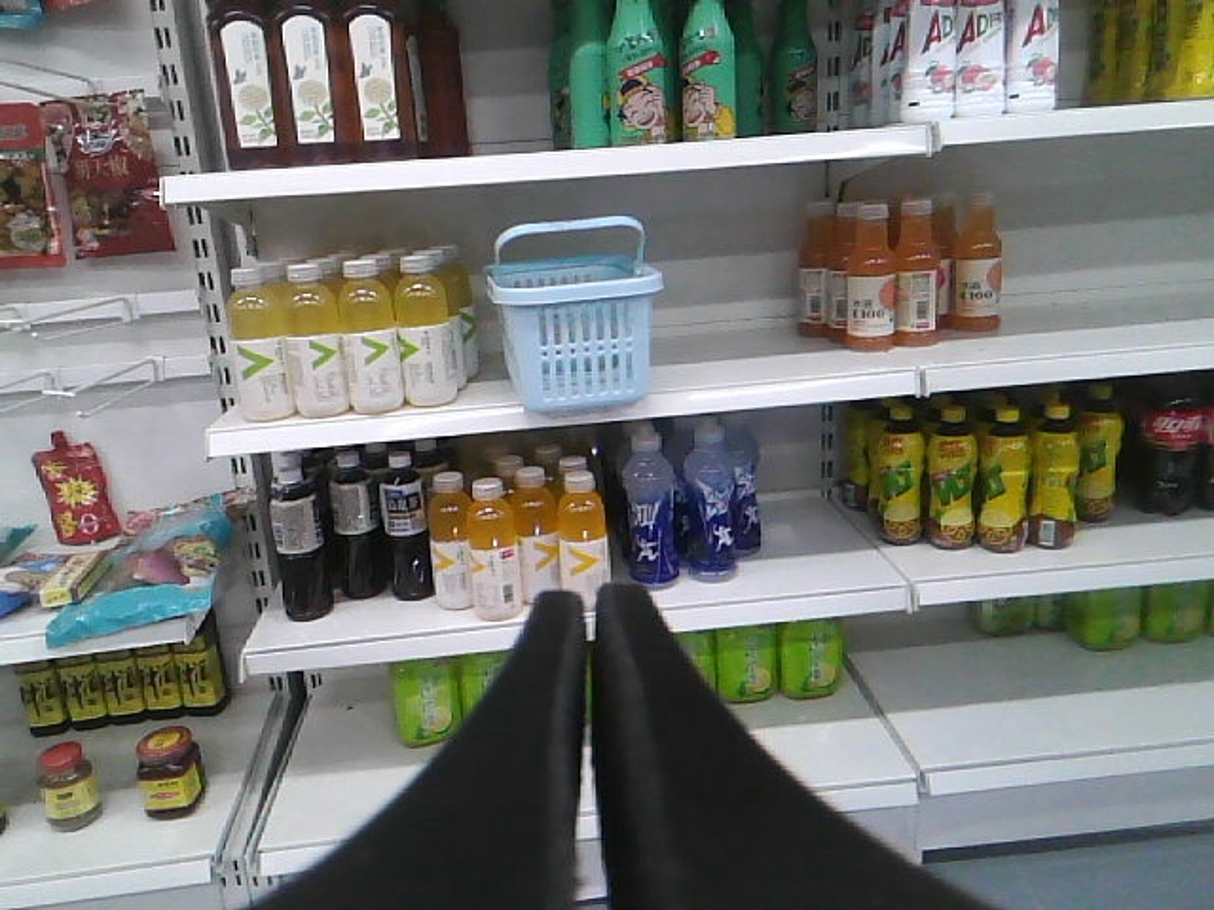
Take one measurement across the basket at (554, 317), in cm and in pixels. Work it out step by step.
True span ≈ 16.6 cm
Opposite edges: (504, 322), (649, 308)
Span in pixels = sqrt((649 - 504)^2 + (322 - 308)^2) = 146 px
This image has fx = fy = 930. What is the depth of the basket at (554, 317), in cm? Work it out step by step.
Distance from the camera = focal length * true span / span in pixels = 930 * 16.6 / 146 = 105.7 cm
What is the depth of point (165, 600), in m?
1.160
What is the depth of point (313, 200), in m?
1.387
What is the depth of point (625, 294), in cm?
103.8
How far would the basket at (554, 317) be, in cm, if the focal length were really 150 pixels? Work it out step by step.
Distance from the camera = focal length * true span / span in pixels = 150 * 16.6 / 146 = 17.1 cm
